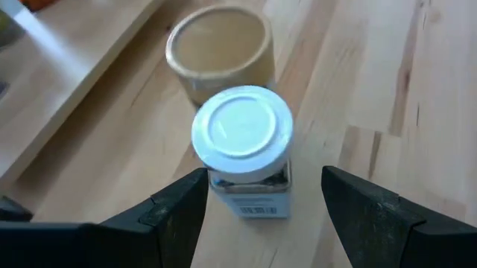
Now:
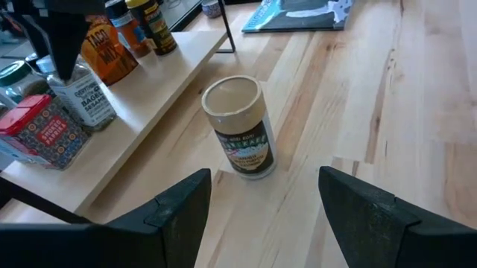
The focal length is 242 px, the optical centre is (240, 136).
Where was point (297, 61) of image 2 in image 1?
out of view
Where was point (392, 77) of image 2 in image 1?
[426, 16]
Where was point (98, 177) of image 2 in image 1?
[20, 148]
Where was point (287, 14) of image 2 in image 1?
out of view
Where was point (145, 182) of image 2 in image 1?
[96, 150]
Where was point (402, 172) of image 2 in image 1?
[438, 148]
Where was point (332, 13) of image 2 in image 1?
out of view
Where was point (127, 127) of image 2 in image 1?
[63, 72]
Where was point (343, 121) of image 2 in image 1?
[361, 76]
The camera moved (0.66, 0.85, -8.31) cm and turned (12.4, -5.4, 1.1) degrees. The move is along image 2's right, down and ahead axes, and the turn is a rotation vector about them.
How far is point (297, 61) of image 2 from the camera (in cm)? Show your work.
In image 1: out of view, so can't triangulate
Depth ≈ 42.9 cm
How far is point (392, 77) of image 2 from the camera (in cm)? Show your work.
In image 1: (426, 16)
Lens distortion: small
With the camera's turn undone = (426, 16) rotated by (-12.4, 5.4, -1.1) degrees = (445, 66)
Shift in x = 445 − 392 = 53 px
Pixels from centre = 445 − 240 = 205 px
Depth = (focal length × move right − pixels from centre × move ahead) ÷ shift = (242 × 0.66 − 205 × (-8.31)) ÷ 53 = (159.72 − (-1703.55)) ÷ 53 = 1863.27 ÷ 53 = 35.2 cm
